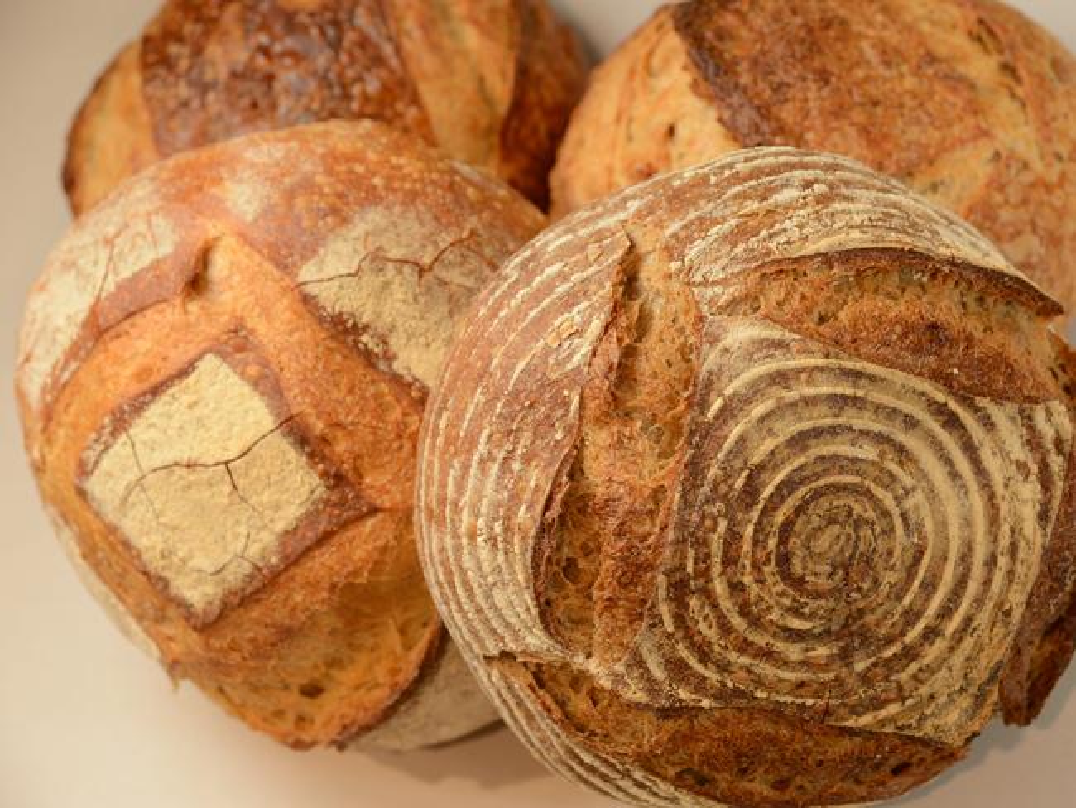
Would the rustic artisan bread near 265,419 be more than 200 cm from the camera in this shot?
nope

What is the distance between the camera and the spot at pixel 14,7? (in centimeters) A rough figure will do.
approx. 97 cm

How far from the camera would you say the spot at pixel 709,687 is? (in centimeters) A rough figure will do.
approx. 65 cm

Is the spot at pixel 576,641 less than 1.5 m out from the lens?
yep

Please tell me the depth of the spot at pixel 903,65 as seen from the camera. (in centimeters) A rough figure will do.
approx. 79 cm

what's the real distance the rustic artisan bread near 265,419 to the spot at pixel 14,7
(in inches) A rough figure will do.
approx. 13 in

